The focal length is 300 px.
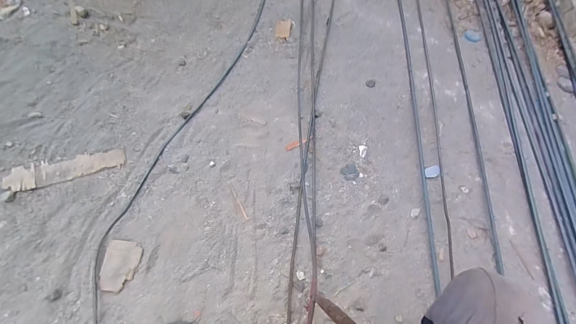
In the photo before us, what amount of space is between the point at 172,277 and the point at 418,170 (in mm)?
646

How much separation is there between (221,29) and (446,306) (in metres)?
0.88

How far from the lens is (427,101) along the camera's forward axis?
0.84 meters

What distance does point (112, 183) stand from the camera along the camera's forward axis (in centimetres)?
70.2

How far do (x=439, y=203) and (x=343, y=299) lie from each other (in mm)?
337

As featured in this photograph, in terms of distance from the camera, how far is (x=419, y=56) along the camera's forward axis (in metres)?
0.89

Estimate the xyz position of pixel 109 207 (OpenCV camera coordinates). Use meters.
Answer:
(-0.412, 0.105, 0.685)

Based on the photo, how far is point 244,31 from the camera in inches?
35.43

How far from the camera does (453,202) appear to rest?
2.467 feet

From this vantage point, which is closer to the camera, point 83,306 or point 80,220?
point 83,306

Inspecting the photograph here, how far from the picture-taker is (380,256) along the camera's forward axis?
0.70 m

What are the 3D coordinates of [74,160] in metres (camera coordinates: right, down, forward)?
(-0.510, -0.004, 0.709)

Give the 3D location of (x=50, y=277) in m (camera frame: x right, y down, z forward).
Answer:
(-0.488, 0.238, 0.611)

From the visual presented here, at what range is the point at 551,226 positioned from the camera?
0.73 m

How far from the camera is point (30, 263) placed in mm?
620

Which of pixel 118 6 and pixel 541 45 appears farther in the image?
pixel 541 45

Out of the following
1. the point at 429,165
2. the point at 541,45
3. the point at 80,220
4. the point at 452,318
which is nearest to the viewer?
the point at 452,318

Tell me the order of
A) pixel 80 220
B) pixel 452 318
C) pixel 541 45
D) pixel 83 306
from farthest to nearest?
1. pixel 541 45
2. pixel 80 220
3. pixel 83 306
4. pixel 452 318

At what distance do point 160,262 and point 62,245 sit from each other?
213 mm

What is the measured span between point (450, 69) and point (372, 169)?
0.42 metres

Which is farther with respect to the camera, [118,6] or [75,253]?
[118,6]

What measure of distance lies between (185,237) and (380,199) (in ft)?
1.56

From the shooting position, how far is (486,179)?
768mm
